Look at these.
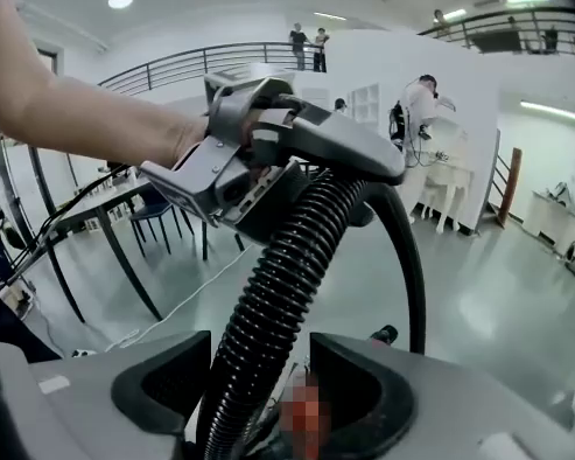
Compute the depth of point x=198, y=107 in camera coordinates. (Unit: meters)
3.67

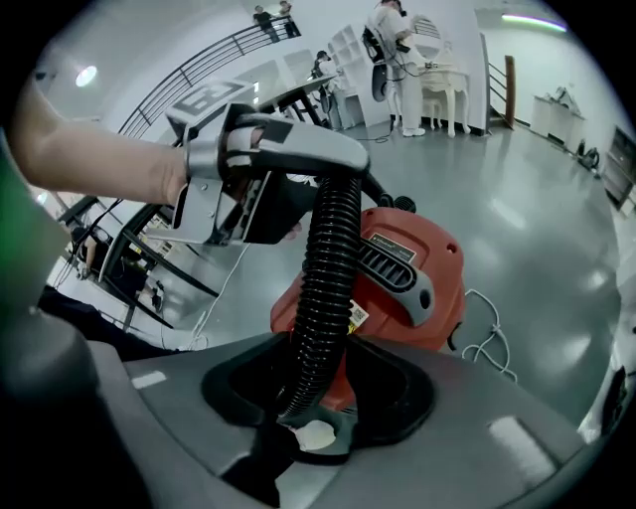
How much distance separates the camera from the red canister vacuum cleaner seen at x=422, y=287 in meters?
0.11

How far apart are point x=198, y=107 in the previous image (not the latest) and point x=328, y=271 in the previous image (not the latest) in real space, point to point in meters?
4.85

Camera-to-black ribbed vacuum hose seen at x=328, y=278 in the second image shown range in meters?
0.10

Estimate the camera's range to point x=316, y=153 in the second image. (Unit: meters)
0.09

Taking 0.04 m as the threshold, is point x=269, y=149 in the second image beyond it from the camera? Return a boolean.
true

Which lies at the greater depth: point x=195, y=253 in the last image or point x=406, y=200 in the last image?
point x=195, y=253 in the last image

